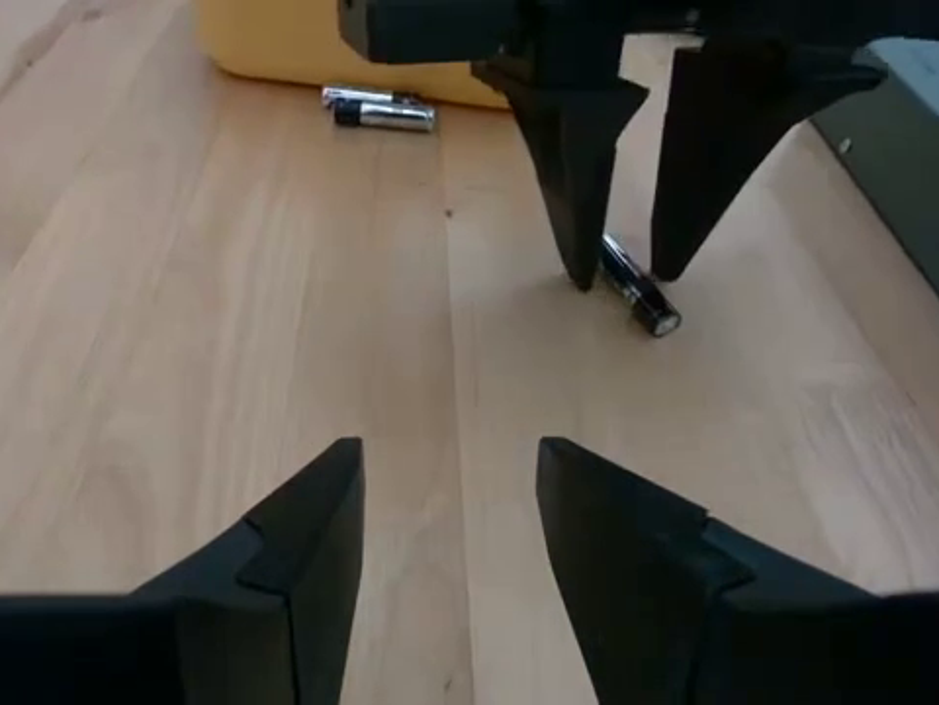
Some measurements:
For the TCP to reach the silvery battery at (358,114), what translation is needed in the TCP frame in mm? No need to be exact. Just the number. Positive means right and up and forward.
-25, 57, 192

